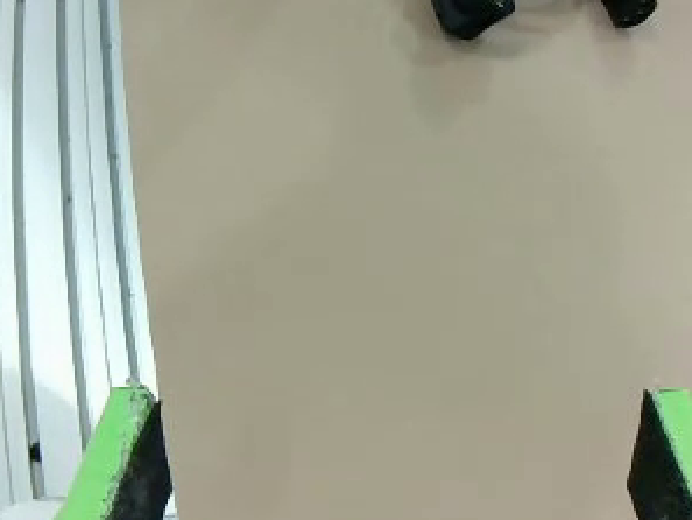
camera-to-point x=255, y=327 distance	31 centimetres
point x=210, y=497–point x=276, y=47 distance	20 centimetres
direct distance point x=506, y=353–point x=648, y=22	20 centimetres
point x=630, y=285 ↔ point x=255, y=327 distance	16 centimetres
lens-to-point x=630, y=285 distance	34 centimetres
distance from camera to point x=648, y=22	41 centimetres
